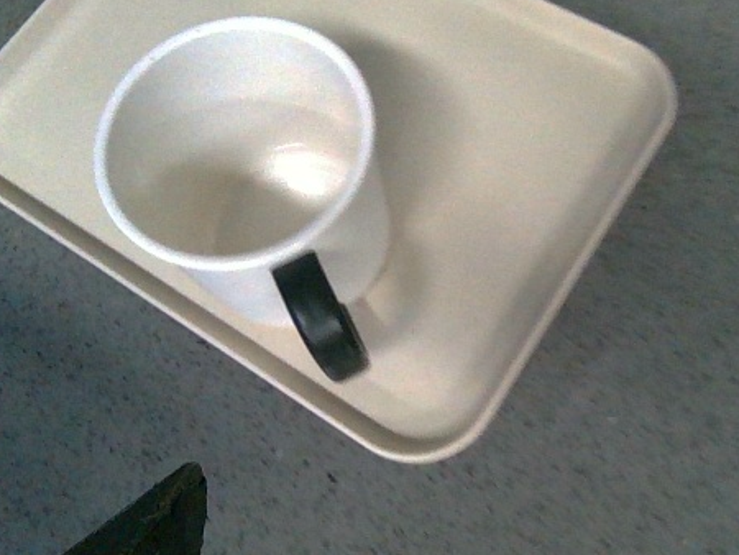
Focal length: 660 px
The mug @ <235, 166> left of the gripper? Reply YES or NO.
YES
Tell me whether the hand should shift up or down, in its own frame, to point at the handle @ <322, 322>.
down
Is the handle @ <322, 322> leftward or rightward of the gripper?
left
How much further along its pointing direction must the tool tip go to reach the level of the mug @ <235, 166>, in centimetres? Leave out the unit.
21.8
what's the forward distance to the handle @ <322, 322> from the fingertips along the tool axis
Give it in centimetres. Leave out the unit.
10.9
